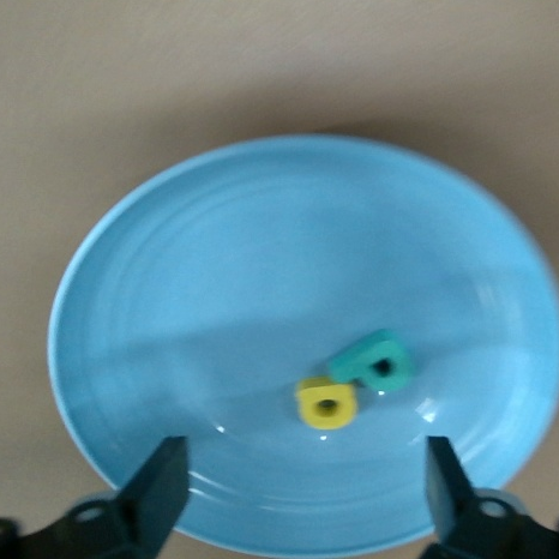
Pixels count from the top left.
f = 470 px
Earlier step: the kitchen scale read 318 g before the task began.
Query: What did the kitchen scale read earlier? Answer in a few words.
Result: 318 g
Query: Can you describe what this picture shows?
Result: A blue plate with a small yellow piece and a small teal piece on it sits on a beige surface, with two black gripper fingers at the bottom of the view.
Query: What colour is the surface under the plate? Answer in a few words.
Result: Beige or light brown
Query: need to line up on the blue plate at (x=251, y=248), how much each way
Report lengths in centimeters. Roughly is fine. Number only. Use signs: + is right and down.
Result: (-2, -7)
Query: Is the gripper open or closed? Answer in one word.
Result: Open
